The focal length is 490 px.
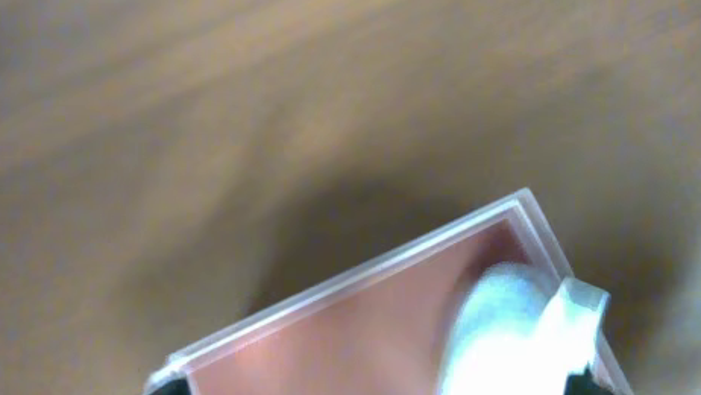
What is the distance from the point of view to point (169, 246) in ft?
1.128

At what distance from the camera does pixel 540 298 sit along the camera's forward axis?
7.84 inches

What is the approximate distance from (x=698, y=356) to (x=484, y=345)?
179 millimetres

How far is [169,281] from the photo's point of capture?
0.341m

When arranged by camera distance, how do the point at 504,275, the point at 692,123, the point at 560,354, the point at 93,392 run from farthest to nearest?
the point at 93,392
the point at 692,123
the point at 504,275
the point at 560,354

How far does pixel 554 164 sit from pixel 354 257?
0.139 metres

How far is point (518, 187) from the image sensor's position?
0.304m

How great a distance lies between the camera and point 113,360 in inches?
13.47

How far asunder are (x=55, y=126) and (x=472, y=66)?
11.76 inches

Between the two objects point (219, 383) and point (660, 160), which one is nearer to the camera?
point (660, 160)

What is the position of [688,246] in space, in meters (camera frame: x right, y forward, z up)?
(0.203, 0.280, -0.029)

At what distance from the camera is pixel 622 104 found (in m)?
0.297

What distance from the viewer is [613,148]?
0.969 feet

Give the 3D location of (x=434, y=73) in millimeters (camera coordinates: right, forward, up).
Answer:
(55, 323, 80)

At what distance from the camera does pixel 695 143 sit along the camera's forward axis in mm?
286

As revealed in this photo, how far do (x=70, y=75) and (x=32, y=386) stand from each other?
0.734 ft

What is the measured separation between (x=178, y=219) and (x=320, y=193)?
0.101 metres

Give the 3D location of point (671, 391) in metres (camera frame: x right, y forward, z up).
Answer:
(0.190, 0.272, -0.115)

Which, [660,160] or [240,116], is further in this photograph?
[240,116]

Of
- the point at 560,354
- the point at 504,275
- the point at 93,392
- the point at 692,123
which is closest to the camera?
the point at 560,354

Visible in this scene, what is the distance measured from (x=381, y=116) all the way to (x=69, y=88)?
230mm

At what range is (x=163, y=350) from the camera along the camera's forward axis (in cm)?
33.6

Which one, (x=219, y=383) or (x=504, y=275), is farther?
(x=219, y=383)
